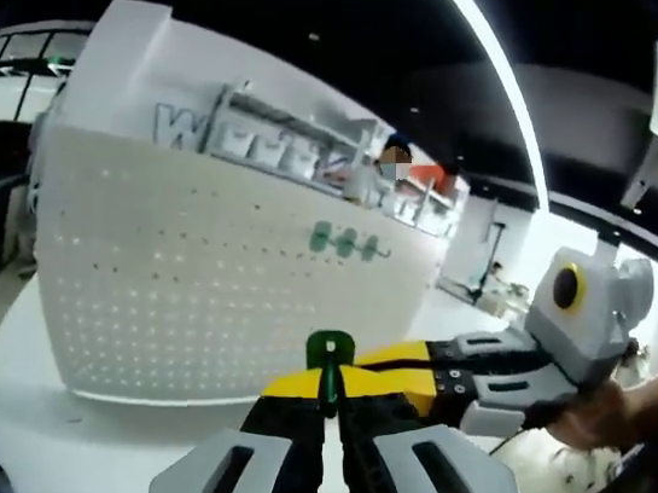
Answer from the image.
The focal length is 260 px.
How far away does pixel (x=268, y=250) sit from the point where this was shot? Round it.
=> I'd estimate 32 centimetres.
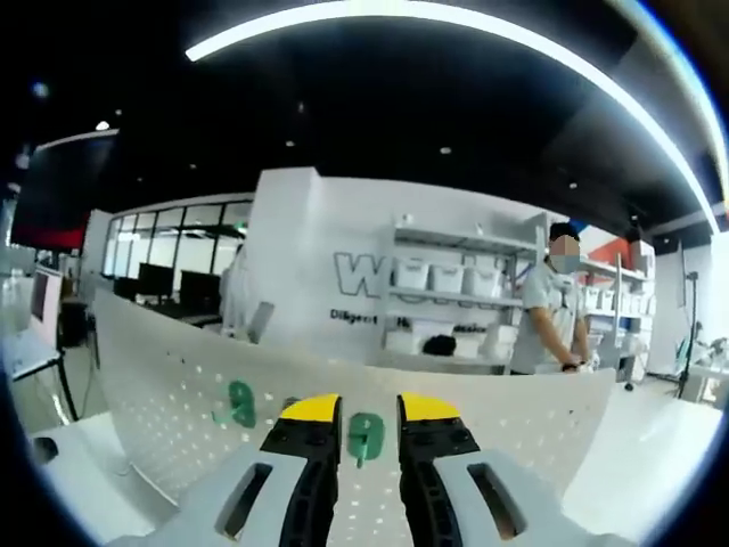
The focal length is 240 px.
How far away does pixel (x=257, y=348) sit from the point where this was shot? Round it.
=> I'd estimate 16 centimetres.
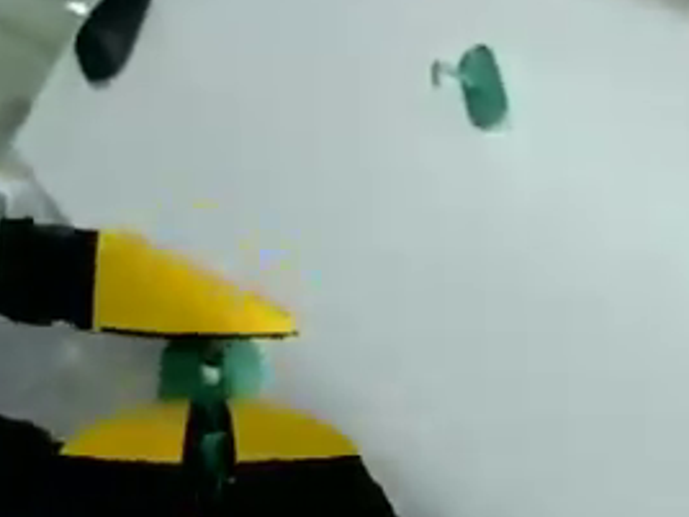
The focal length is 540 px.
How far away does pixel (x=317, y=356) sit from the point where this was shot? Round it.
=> I'd estimate 29 centimetres.
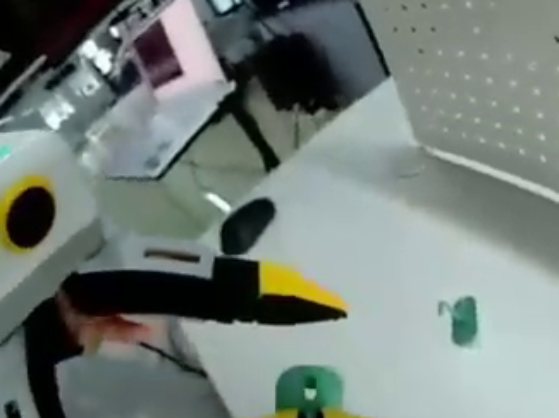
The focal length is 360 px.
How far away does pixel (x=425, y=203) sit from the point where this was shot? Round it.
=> I'd estimate 40 centimetres.
